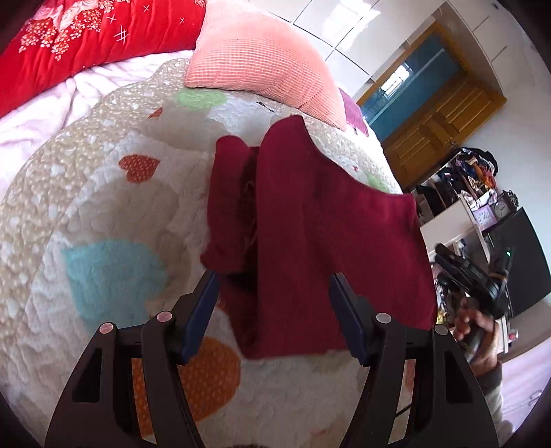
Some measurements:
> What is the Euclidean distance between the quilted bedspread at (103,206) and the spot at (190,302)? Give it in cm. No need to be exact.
14
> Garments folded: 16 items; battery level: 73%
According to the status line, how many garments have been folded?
According to the status line, 16 items have been folded.
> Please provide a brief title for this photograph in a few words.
Robot Gripper Above a Bed
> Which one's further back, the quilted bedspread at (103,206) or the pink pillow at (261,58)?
pink pillow
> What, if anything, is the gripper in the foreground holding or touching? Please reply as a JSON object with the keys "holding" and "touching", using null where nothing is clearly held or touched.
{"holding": null, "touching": null}
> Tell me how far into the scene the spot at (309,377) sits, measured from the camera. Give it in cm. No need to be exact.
16
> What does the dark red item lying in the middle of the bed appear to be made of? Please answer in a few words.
Soft fabric
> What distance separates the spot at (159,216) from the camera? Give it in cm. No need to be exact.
17
